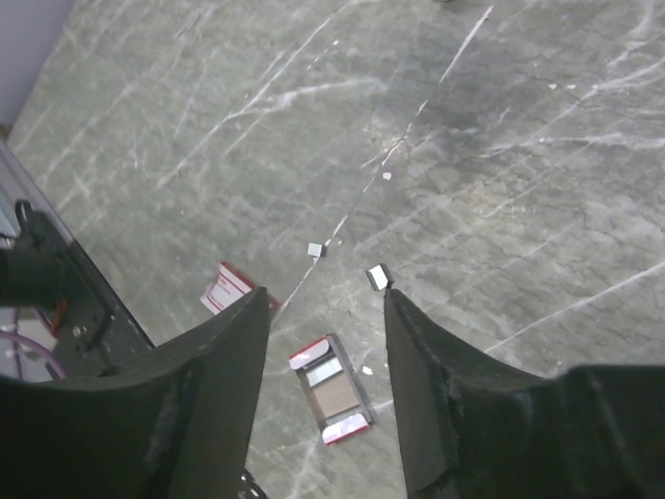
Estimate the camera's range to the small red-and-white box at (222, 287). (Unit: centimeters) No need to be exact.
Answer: 35 centimeters
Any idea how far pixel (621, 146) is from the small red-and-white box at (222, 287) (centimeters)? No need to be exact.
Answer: 30 centimeters
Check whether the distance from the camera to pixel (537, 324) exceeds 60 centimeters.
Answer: no
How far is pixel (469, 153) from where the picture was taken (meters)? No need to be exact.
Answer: 0.28 meters
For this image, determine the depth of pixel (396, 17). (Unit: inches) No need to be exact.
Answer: 12 inches
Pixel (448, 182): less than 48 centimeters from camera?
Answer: yes
